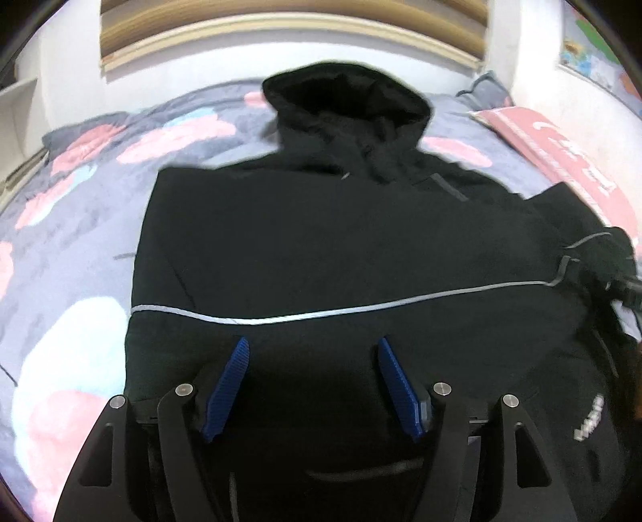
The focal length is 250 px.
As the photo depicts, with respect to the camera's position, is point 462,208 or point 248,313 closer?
point 248,313

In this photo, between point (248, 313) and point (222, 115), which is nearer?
point (248, 313)

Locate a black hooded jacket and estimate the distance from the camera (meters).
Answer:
[321,241], 0.160 meters

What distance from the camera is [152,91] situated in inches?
19.17

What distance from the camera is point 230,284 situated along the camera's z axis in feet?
0.45

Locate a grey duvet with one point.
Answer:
(80,209)

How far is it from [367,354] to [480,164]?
47.3 cm

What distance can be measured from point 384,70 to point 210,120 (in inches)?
25.33

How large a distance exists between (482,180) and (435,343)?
0.29 m

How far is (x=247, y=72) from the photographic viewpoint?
0.56m

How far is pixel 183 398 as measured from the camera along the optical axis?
0.213ft

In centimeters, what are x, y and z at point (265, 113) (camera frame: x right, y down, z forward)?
(-11.2, -34.3, 44.1)

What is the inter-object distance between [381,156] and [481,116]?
707 millimetres

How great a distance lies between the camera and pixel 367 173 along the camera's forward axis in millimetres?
253

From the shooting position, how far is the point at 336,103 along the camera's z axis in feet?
1.19

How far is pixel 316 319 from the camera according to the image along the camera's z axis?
12.9 centimetres

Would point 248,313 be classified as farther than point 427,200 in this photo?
No

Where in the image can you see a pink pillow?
(562, 161)

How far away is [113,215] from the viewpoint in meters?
0.21

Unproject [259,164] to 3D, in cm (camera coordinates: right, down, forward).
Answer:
(-5.9, -11.1, 23.0)
